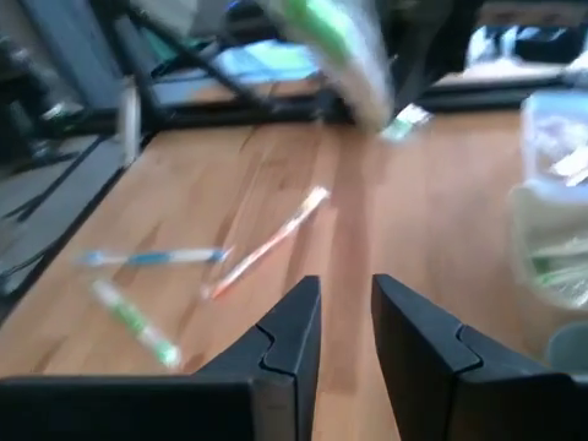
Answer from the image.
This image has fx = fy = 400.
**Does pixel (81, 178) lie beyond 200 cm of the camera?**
no

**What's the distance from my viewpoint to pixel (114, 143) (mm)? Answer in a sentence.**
The distance from the camera to pixel (114, 143) is 732 mm.

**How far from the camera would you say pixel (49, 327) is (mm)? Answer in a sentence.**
Pixel (49, 327) has a depth from the camera of 442 mm.

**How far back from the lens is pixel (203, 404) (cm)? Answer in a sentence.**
Looking through the camera, pixel (203, 404) is about 3.5 cm away.

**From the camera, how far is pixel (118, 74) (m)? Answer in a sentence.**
From the viewpoint of this photo, pixel (118, 74) is 0.677 m away.

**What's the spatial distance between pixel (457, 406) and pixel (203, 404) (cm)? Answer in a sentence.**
Between pixel (457, 406) and pixel (203, 404), the distance is 4.0 cm.

